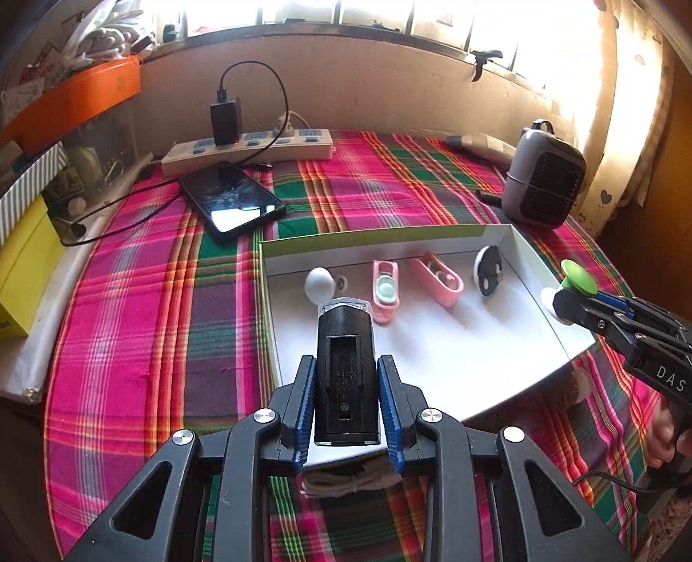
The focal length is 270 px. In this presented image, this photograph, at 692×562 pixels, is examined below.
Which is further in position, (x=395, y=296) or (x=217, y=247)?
(x=217, y=247)

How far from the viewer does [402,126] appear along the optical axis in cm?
50.9

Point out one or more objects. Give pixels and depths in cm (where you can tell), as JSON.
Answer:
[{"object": "white knob", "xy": [320, 283], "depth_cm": 18.1}, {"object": "power strip", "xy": [249, 148], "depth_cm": 32.8}, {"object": "yellow box", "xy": [18, 276]}, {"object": "coiled cable", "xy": [347, 480]}, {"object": "phone", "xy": [233, 201], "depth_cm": 26.2}, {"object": "black rectangular gadget", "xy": [344, 374], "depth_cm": 10.6}]

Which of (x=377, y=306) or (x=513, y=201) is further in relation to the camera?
(x=513, y=201)

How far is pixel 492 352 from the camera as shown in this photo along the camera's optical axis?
7.15 inches

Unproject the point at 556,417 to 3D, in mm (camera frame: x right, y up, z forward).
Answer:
(165, -103, 146)

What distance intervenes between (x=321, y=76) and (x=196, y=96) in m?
0.233

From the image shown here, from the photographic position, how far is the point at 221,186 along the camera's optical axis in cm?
28.0

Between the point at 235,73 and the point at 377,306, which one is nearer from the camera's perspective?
the point at 377,306

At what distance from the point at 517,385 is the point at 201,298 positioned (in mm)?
248

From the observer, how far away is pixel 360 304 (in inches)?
5.06

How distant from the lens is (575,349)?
0.170 meters

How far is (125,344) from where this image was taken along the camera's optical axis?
0.155 metres

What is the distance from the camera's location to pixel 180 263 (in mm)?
210

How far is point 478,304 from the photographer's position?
210 millimetres

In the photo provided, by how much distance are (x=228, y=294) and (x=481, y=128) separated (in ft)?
2.130

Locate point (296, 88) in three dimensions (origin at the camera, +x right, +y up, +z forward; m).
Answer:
(-0.092, 0.358, 0.410)

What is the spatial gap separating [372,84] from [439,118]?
0.557 feet
